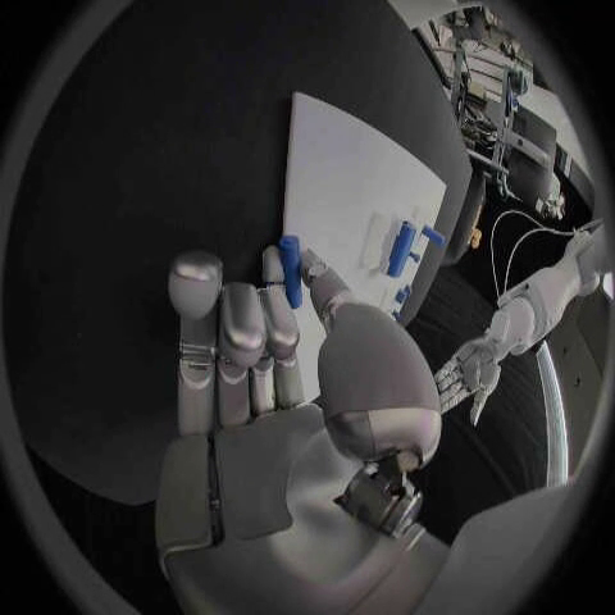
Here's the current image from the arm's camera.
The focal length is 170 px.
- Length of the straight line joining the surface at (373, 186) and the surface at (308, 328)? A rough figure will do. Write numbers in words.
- fourteen centimetres
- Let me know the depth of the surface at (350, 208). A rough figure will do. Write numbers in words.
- fifteen centimetres
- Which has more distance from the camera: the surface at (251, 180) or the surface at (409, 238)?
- the surface at (409, 238)
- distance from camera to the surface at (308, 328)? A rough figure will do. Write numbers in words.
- nineteen centimetres
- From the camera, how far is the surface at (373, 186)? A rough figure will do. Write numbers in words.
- fifteen centimetres
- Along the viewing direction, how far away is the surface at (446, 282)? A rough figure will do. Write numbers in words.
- one hundred ninety-four centimetres
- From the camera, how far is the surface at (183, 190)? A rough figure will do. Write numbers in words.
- eight centimetres
